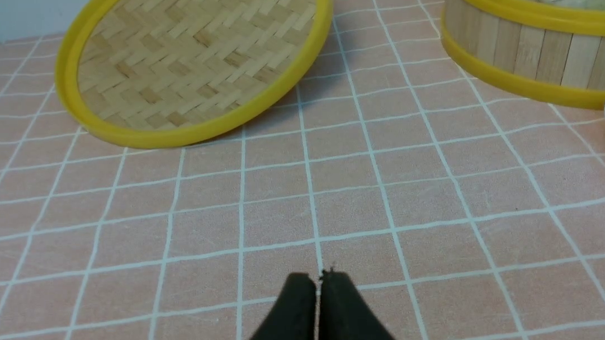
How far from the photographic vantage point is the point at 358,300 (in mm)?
99

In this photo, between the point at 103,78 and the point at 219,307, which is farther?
the point at 103,78

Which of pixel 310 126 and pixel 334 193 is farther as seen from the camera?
pixel 310 126

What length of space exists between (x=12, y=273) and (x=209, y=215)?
0.408 feet

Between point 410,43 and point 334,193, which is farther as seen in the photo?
point 410,43

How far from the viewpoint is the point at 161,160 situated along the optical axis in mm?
385

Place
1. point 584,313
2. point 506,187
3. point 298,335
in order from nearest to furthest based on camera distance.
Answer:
point 298,335 < point 584,313 < point 506,187

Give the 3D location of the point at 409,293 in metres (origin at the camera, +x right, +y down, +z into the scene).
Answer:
(0.058, 0.068, 0.273)

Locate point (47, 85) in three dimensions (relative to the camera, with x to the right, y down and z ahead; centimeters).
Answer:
(-24.7, -8.1, 49.5)

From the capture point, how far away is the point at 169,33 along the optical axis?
49.3 cm

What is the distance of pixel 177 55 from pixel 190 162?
0.143m

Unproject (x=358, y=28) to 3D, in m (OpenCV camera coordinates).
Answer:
(0.057, -0.145, 0.520)

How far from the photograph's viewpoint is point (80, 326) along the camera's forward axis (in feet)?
0.912

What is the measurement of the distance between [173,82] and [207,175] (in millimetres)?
126

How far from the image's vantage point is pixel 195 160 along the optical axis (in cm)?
38.1

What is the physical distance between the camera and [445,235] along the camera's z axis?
0.987 feet

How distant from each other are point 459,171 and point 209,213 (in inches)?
6.73

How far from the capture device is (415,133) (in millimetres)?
380

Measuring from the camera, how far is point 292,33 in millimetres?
427

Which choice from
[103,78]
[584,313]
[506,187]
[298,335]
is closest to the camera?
[298,335]

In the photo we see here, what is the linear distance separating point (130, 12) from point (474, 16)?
32.4 centimetres

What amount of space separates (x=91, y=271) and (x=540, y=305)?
0.839 ft

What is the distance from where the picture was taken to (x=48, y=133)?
16.84 inches
